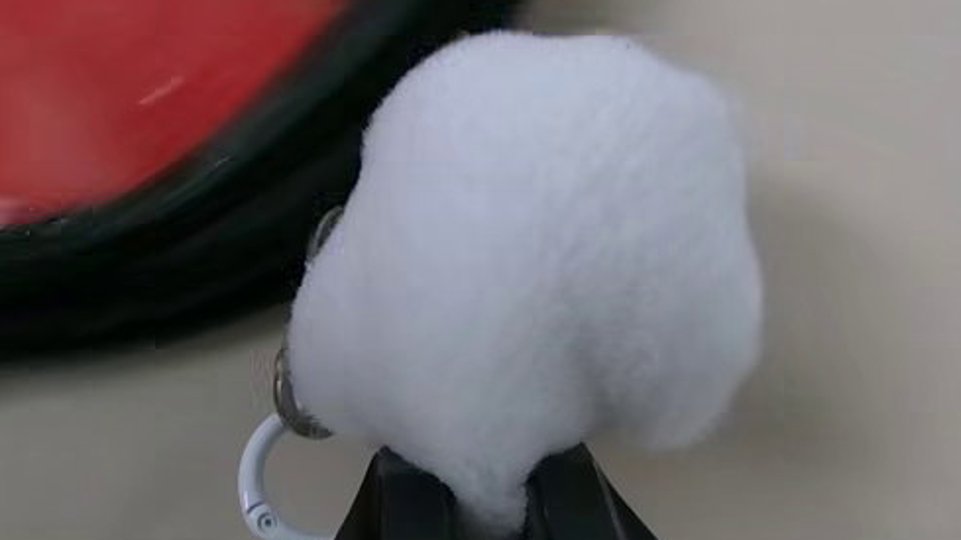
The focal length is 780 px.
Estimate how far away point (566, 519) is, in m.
0.068
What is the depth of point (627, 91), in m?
0.073
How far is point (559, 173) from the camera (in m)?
0.069
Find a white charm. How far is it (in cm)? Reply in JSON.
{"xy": [537, 254], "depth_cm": 6.8}
